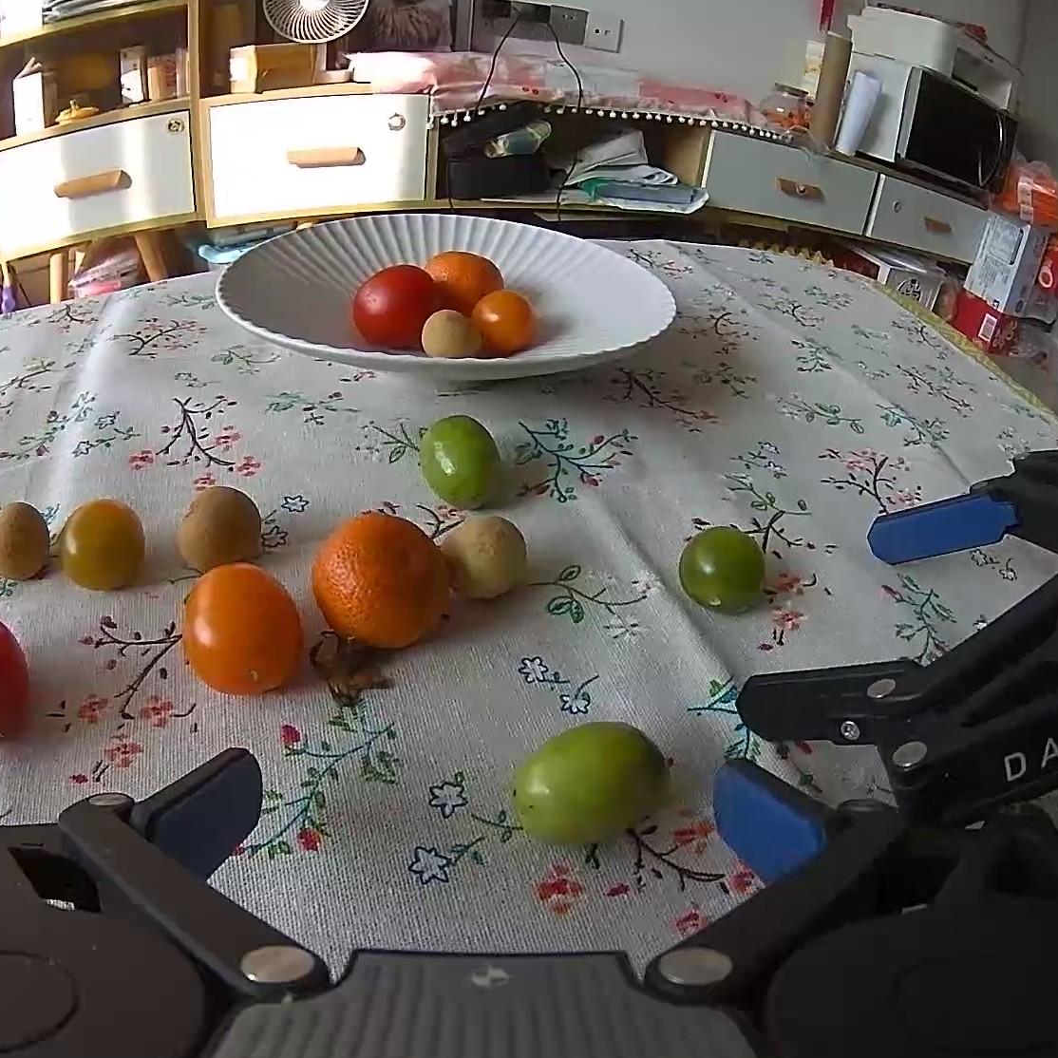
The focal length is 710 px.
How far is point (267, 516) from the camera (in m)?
0.229
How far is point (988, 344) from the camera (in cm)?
143.7
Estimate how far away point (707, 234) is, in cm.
123.4
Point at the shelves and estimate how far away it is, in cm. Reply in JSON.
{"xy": [82, 89], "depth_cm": 81.3}
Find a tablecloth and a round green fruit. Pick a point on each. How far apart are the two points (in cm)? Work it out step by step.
Tablecloth: at (699, 403), depth ≈ 30.4 cm
Round green fruit: at (722, 570), depth ≈ 19.8 cm
Offset in the image plane ≈ 8.5 cm
Depth offset = 30.4 - 19.8 = 10.6 cm
Distance = √(offset in the image plane² + depth offset²) = √(8.5² + 10.6²) = 13.6 cm
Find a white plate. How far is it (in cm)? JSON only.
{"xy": [282, 290], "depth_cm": 30.0}
